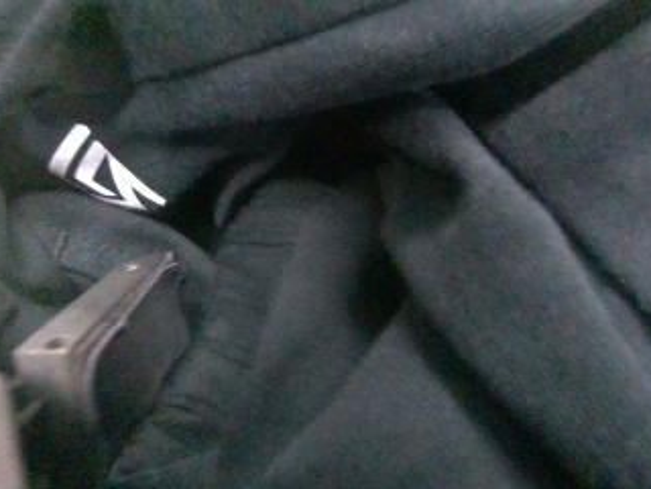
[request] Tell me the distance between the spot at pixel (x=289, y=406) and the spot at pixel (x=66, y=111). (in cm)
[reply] about 6.4 centimeters
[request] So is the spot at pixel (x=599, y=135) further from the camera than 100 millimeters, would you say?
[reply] no
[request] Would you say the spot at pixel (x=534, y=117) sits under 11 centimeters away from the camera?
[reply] yes
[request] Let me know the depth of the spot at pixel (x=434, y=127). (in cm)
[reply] about 6.2 centimeters
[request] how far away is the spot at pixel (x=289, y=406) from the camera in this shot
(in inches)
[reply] about 2.5 inches
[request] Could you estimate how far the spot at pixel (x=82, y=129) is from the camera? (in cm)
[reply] about 7.9 centimeters
